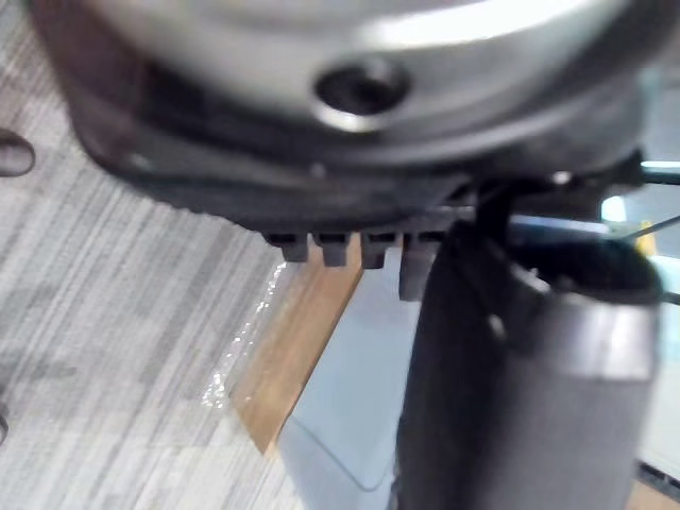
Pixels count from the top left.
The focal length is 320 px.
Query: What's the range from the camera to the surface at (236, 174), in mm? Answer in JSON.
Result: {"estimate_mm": 53}
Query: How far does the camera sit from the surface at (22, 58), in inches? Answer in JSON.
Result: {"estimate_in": 17.6}
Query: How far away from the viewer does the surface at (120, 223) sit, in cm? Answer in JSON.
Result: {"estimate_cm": 57.9}
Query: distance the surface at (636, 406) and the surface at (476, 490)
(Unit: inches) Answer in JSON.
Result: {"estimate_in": 1.1}
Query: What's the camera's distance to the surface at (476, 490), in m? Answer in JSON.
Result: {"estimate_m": 0.052}
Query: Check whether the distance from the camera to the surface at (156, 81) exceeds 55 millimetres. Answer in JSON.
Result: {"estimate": false}
